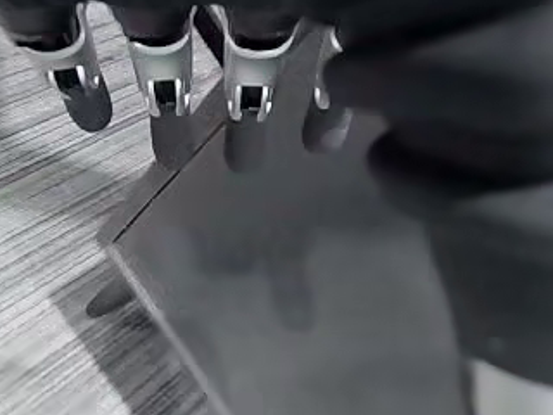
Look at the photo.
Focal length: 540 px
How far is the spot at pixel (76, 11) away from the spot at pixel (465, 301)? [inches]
approximately 3.7 inches
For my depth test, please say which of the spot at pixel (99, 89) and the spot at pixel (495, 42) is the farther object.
the spot at pixel (99, 89)
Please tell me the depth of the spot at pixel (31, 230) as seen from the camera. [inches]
approximately 24.8 inches
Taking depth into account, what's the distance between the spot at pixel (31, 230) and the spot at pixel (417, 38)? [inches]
approximately 25.5 inches
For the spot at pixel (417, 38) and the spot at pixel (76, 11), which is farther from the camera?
the spot at pixel (76, 11)
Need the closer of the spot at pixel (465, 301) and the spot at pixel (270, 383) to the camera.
the spot at pixel (465, 301)
